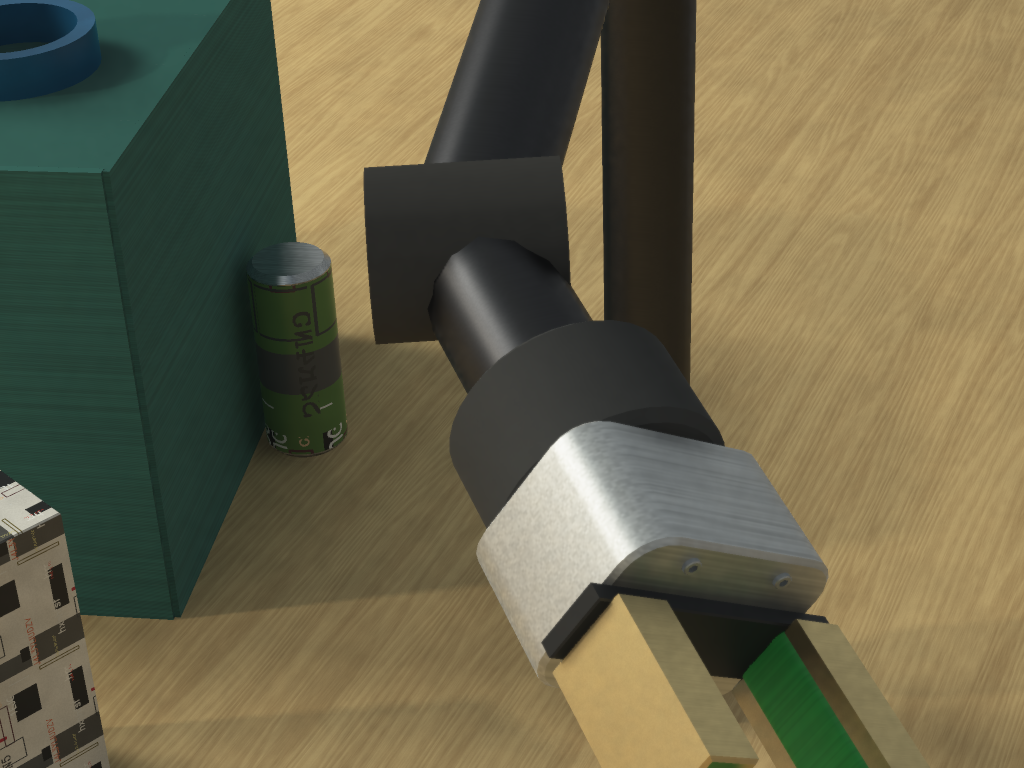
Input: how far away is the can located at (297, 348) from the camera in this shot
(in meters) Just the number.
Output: 1.253
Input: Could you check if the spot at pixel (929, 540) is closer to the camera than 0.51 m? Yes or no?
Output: No.
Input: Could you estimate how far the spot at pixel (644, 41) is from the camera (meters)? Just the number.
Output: 0.861
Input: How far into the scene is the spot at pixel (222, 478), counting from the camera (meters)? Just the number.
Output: 1.237
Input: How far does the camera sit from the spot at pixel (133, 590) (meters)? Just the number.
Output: 1.153
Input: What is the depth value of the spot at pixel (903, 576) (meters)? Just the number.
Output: 1.168
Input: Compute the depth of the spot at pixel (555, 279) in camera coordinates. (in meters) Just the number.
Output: 0.586
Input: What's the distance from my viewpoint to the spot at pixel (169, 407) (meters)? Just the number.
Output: 1.126
